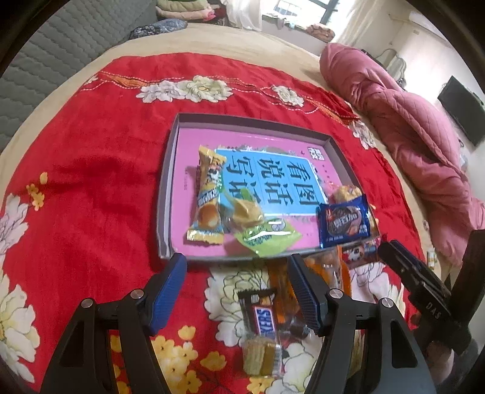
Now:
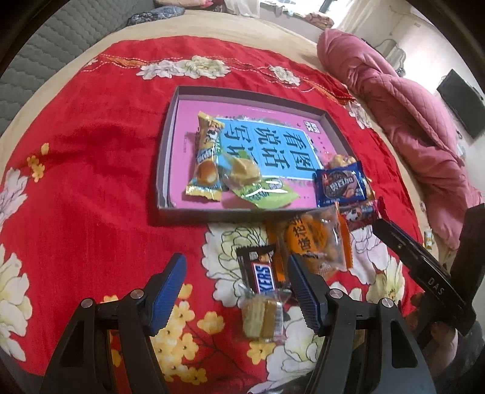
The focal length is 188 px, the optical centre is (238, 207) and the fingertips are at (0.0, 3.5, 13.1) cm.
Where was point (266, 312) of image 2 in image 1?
[265, 353]
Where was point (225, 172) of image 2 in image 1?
[227, 213]
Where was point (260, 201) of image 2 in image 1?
[262, 246]
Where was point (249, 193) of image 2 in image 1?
[252, 236]
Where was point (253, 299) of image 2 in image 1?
[254, 341]
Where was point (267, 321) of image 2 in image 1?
[266, 362]
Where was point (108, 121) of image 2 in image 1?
[106, 153]
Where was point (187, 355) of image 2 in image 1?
[191, 389]
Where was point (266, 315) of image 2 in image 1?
[265, 356]
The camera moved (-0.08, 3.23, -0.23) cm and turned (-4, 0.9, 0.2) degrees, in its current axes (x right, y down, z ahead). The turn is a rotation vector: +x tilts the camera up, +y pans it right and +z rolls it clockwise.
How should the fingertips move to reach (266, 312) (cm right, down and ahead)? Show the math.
Same point in image 1: (265, 353)
Lens distortion: too large to triangulate
Estimated depth ≈ 13.8 cm
Right of the camera ≈ 2.3 cm
Down from the camera ≈ 8.7 cm
From the fingertips = (right, down, depth) − fingertips = (2.3, 8.7, 13.8) − (0.0, 3.5, 13.1) = (2.3, 5.2, 0.7) cm
If I closed now, would that point be between the fingertips? no
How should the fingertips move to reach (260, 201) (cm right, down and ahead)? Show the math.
Same point in image 1: (262, 246)
Lens distortion: small
Corrected for the turn = (262, 246) rotated by (4, -0.9, -0.2) degrees = (259, 232)
Shift in y = 232 − 201 = 31 px
Pixels from centre = 232 − 207 = 25 px
Depth = (focal length × move down − pixels from centre × move ahead) ÷ shift = (188 × 3.23 − 25 × (-0.23)) ÷ 31 = (607.24 − (-5.75)) ÷ 31 = 612.99 ÷ 31 = 19.8 cm
Right of the camera = (x − centre x) × depth ÷ focal length = (260 − 238) × 19.8 ÷ 188 = 2.3 cm
Down from the camera = (y − centre y) × depth ÷ focal length = (201 − 207) × 19.8 ÷ 188 = -0.6 cm
From the fingertips = (right, down, depth) − fingertips = (2.3, -0.6, 19.8) − (0.0, 3.5, 13.1) = (2.3, -4.1, 6.7) cm
If I closed now, would that point be between the fingertips? no
